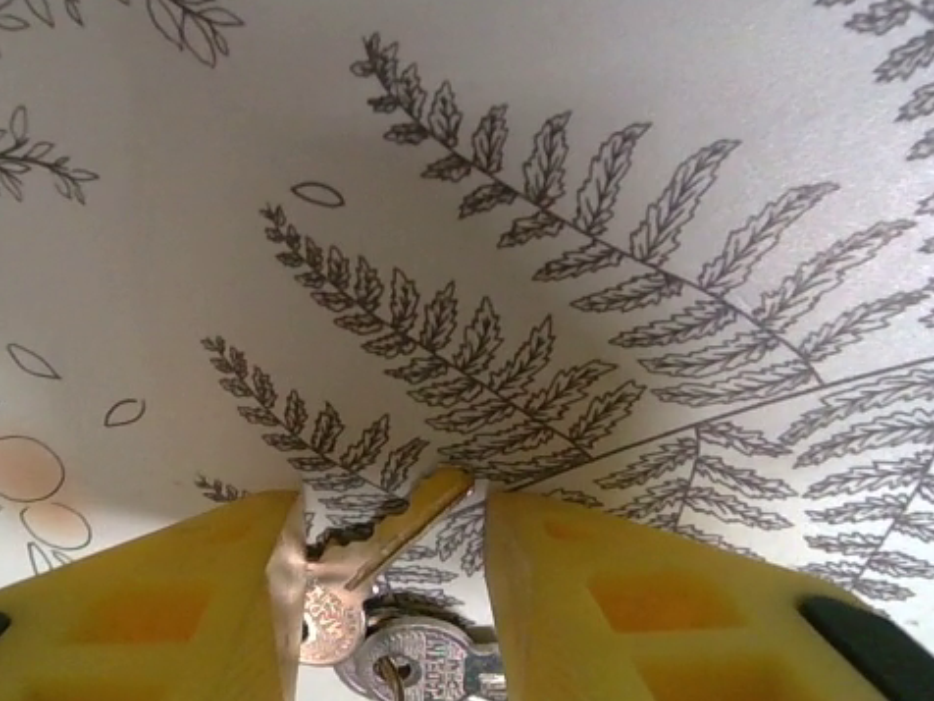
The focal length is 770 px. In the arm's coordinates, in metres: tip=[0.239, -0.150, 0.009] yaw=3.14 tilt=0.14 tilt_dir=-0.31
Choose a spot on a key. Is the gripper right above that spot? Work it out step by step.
Key: at (344, 574)
Spot straight below the gripper: (402, 522)
Error right in the picture ≈ -0.007 m
Error up in the picture ≈ -0.009 m
Picture right, in the arm's axes = (cos(yaw), sin(yaw)) = (cos(3.14), sin(3.14)) = (-1.000, 0.002)
Picture up, in the arm's axes = (-sin(yaw), cos(yaw)) = (-0.002, -1.000)
Move = error right × picture right + error up × picture up = -0.007 × (-1.000, 0.002) + (-0.009) × (-0.002, -1.000) = (0.007, 0.009) m
Target = tip + move = (0.239, -0.150) + (0.007, 0.009) = (0.246, -0.141) m
Distance to move = √(0.007² + 0.009²) = 0.011 m
Lined up (within 0.02 m)? 0.011 < 0.02, so yes
